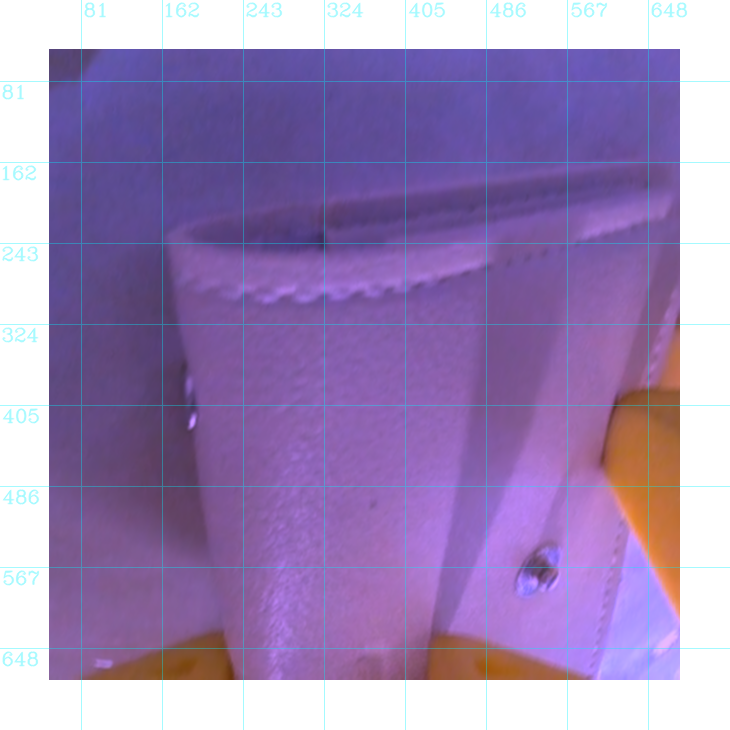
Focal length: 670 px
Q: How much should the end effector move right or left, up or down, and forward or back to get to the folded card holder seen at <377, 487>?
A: Go 4 mm right, 34 mm up and 8 mm back.
